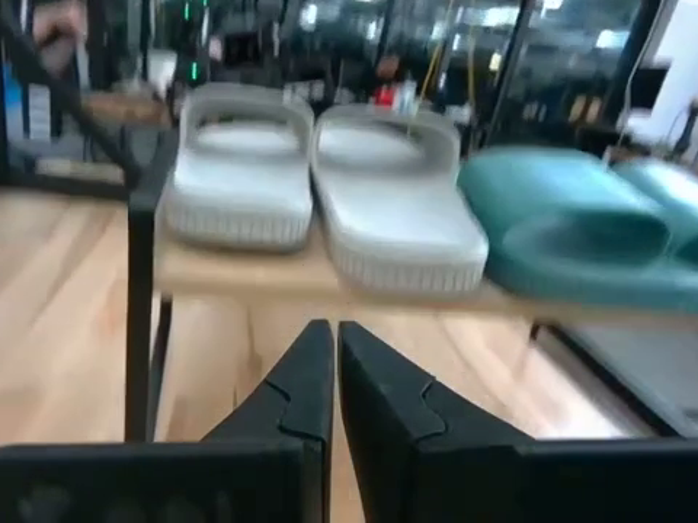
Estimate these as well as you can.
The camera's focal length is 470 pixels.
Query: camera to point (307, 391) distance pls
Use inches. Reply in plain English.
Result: From the lens, point (307, 391) is about 2.8 inches away.
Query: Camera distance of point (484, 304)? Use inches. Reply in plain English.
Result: The depth of point (484, 304) is 10.0 inches.
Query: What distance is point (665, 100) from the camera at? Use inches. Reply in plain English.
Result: From the viewpoint of this photo, point (665, 100) is 156.3 inches away.
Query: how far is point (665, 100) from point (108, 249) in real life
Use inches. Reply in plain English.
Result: Point (108, 249) and point (665, 100) sit about 180.8 inches from each other.
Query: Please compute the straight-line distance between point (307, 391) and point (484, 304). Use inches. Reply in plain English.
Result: In the real scene, point (307, 391) and point (484, 304) are separated by 7.8 inches, point to point.
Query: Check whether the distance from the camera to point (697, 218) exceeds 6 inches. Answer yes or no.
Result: Yes
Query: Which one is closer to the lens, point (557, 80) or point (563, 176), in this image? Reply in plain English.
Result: From the camera's viewpoint, the closer of point (557, 80) and point (563, 176) is point (563, 176).
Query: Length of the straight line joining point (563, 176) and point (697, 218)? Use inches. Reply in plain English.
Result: The real-world distance between point (563, 176) and point (697, 218) is approximately 2.7 inches.
